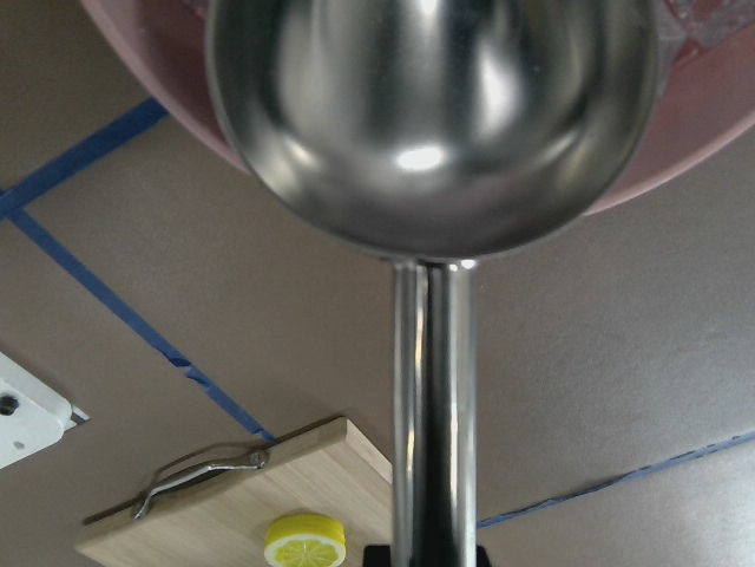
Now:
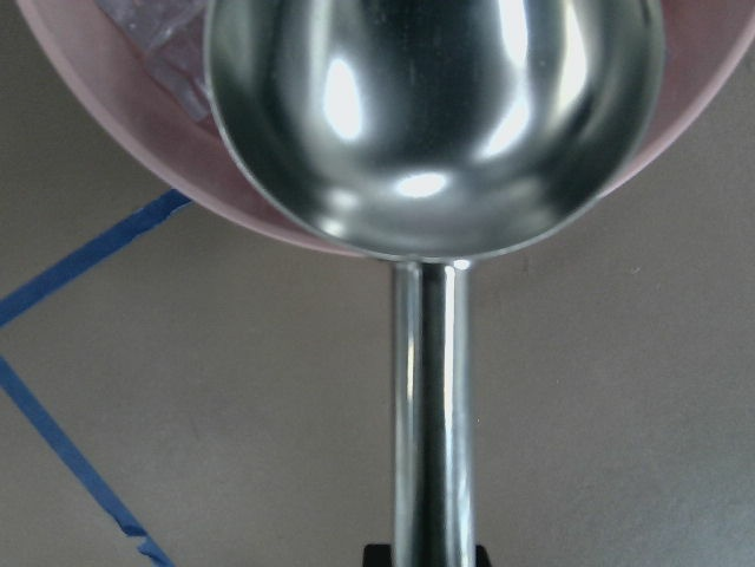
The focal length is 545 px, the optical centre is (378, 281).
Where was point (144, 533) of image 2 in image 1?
[189, 363]
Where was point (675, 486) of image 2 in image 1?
[636, 337]
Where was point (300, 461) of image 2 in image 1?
[323, 314]
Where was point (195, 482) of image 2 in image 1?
[231, 328]
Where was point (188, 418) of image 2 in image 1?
[223, 280]
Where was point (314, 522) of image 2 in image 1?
[334, 357]
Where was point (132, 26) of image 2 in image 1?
out of view
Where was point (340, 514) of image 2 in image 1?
[356, 352]
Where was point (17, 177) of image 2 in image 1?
[23, 51]
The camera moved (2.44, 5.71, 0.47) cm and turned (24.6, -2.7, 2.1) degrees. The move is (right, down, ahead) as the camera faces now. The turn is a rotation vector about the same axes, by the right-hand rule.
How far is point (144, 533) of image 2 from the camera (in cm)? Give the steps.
Match in image 1: (189, 363)
Lens distortion: small
Corrected for the turn = (189, 363) rotated by (-24.6, 2.7, -2.1) degrees = (195, 641)
Shift in y = 641 - 533 = 108 px
Pixels from centre = 641 - 281 = 360 px
Depth = (focal length * move down - pixels from centre * move ahead) / shift = (545 * 5.71 - 360 * 0.47) / 108 = (3111.95 - 169.2) / 108 = 2942.75 / 108 = 27.2 cm
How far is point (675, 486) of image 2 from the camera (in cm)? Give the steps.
Match in image 1: (636, 337)
Lens distortion: small
Corrected for the turn = (636, 337) rotated by (-24.6, 2.7, -2.1) degrees = (718, 594)
Shift in y = 594 - 486 = 108 px
Pixels from centre = 594 - 281 = 313 px
Depth = (focal length * move down - pixels from centre * move ahead) / shift = (545 * 5.71 - 313 * 0.47) / 108 = (3111.95 - 147.11) / 108 = 2964.84 / 108 = 27.5 cm
